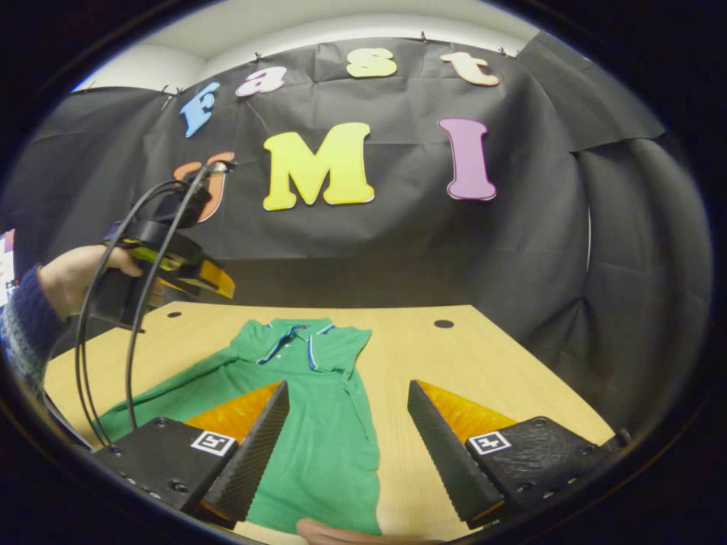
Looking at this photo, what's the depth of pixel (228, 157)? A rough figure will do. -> 71 cm
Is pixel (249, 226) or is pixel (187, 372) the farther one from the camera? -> pixel (249, 226)
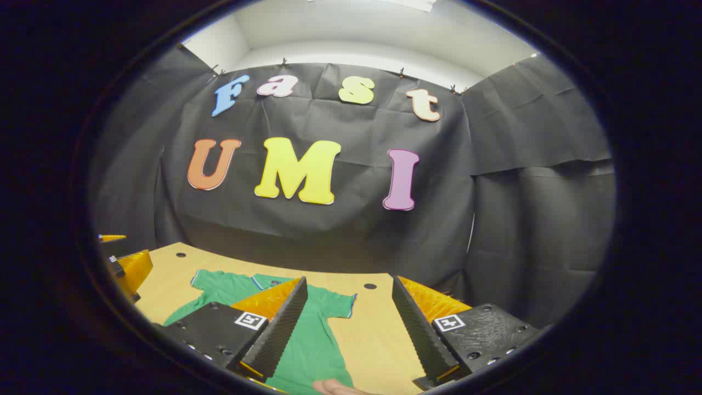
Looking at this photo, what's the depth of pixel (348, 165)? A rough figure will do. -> 79 cm
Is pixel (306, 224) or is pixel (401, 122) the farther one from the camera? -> pixel (401, 122)
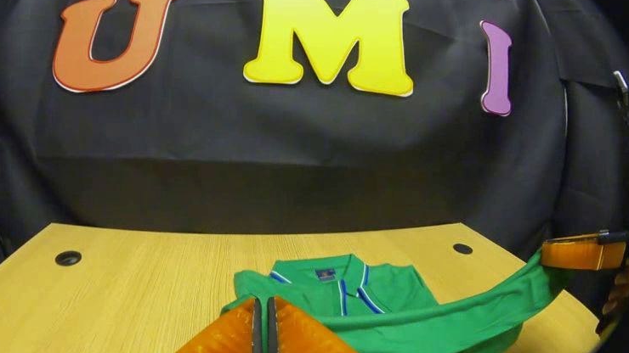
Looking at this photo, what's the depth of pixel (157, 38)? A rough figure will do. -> 39 cm
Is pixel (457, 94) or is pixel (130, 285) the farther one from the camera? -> pixel (457, 94)
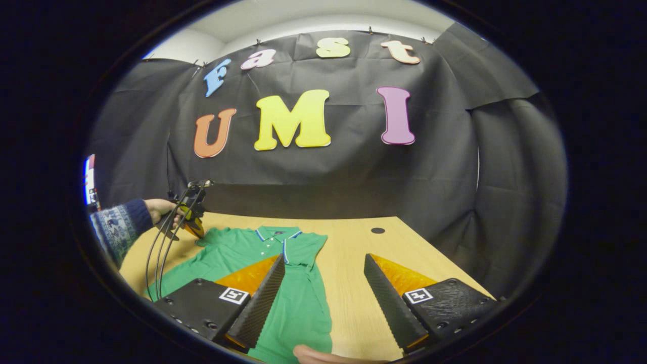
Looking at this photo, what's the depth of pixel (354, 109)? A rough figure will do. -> 63 cm
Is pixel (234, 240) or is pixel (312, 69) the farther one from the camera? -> pixel (312, 69)
